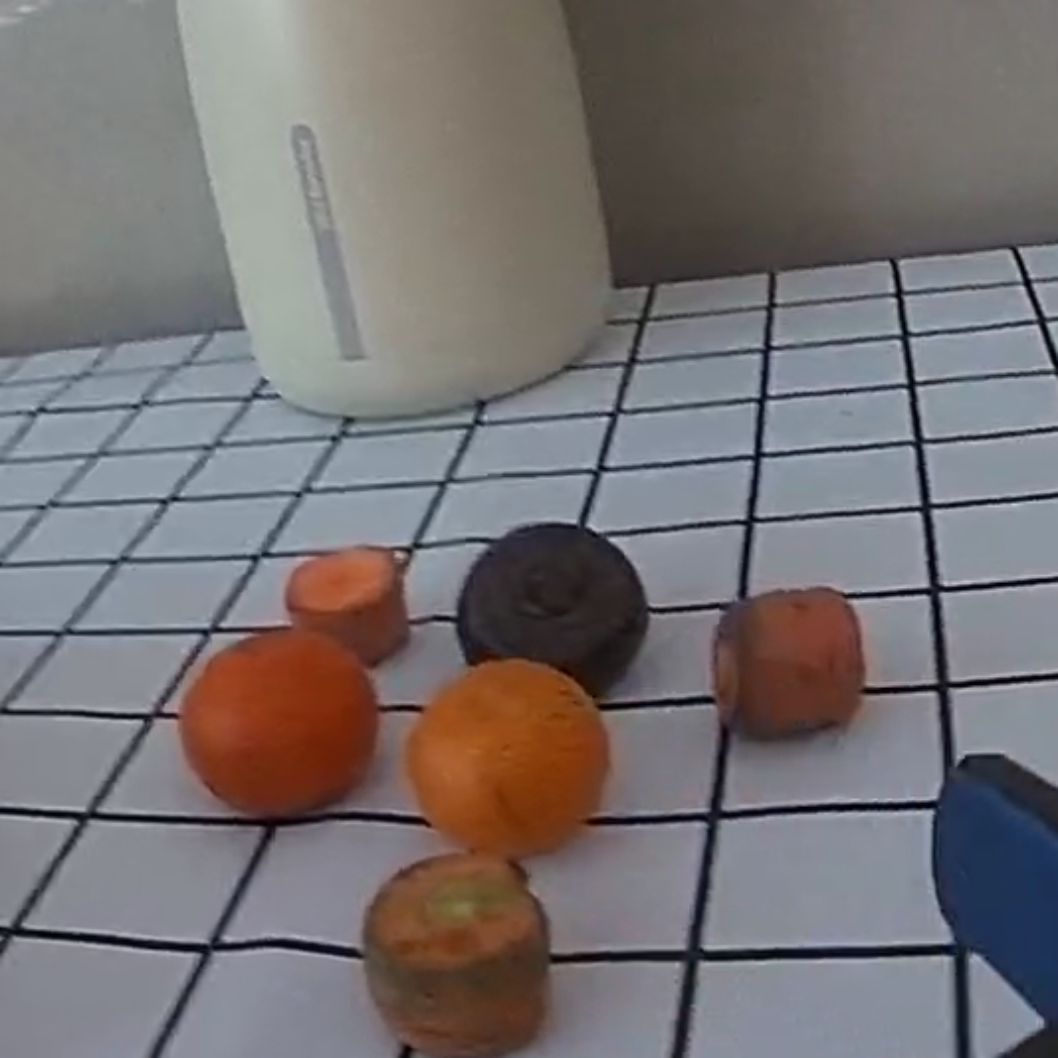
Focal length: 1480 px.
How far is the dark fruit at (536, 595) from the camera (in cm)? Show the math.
Real span ~ 4.2 cm
Endpoints: (463, 576), (647, 626)
Span in the image = sqrt((647 - 463)**2 + (626 - 576)**2) = 191 px
Distance = focal length * real span / span in the image = 1480 * 4.2 / 191 = 32.5 cm
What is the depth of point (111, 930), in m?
0.280
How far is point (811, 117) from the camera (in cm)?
55.8
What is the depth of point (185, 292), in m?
0.652
